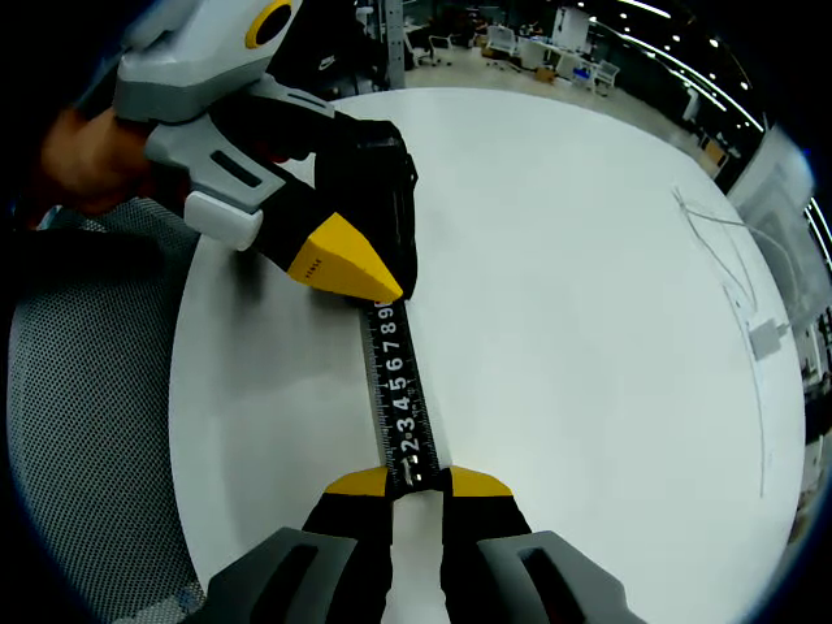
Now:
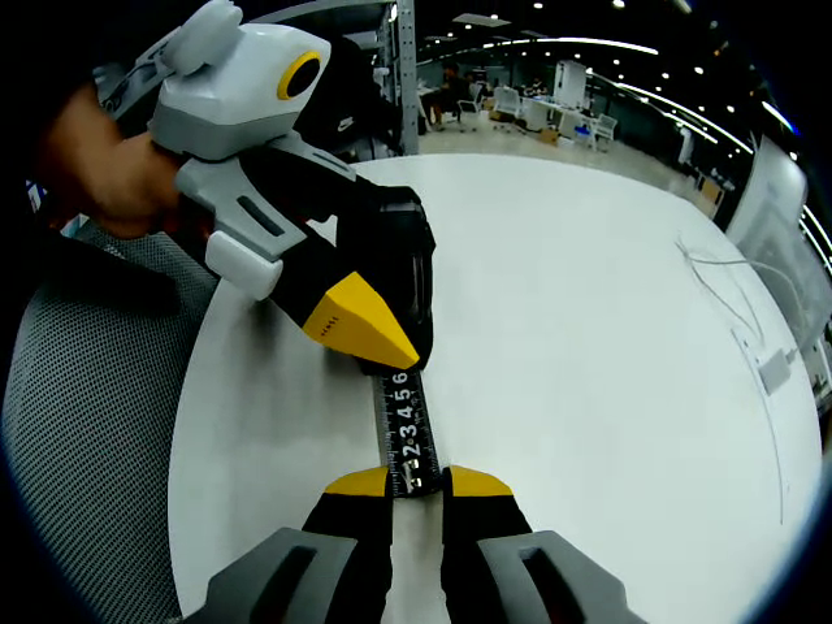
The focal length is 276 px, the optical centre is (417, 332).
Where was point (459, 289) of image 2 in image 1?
[445, 221]
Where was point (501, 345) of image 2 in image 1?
[487, 277]
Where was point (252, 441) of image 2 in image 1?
[245, 385]
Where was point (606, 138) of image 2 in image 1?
[606, 83]
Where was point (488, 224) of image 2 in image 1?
[476, 157]
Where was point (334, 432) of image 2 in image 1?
[324, 368]
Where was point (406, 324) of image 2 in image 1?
[389, 259]
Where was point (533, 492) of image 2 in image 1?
[519, 425]
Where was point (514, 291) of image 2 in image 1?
[501, 225]
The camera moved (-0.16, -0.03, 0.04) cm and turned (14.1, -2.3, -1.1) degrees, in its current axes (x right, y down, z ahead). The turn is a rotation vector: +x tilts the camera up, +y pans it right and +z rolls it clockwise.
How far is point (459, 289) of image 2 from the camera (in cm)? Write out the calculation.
Same point in image 1: (445, 221)
Lens distortion: small
With the camera's turn undone = (445, 221) rotated by (-14.1, 2.3, 1.1) degrees = (456, 294)
Parallax in y = 294 − 289 = 5 px, too small to triangulate
Estimated depth ≈ 20.0 cm
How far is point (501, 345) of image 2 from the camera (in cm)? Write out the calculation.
Same point in image 1: (487, 277)
Lens distortion: small
With the camera's turn undone = (487, 277) rotated by (-14.1, 2.3, 1.1) degrees = (498, 347)
Parallax in x = 498 − 501 = -3 px, too small to triangulate
Estimated depth ≈ 17.0 cm
